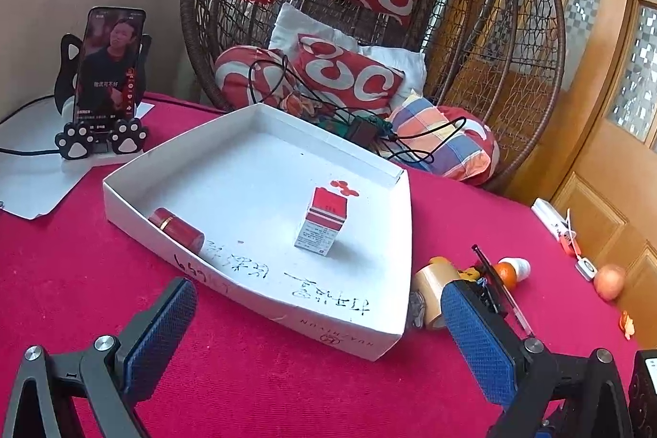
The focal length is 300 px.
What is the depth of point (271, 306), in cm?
17.6
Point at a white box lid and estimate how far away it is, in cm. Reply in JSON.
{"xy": [351, 322], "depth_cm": 17.1}
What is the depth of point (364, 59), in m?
0.884
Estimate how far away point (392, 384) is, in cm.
18.3
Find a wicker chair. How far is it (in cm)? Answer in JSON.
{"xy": [370, 8], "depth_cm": 87.7}
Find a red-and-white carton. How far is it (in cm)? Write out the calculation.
Position in the image: (322, 222)
Edge pixels: (312, 252), (334, 193)
Size in pixels = √((334 - 312)² + (252 - 193)²) = 63 px
Real size ≈ 5.7 cm
Distance from the camera = focal length · real size / size in pixels = 300 · 5.7 / 63 = 27.1 cm
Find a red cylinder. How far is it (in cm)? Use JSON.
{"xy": [176, 226], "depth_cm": 19.3}
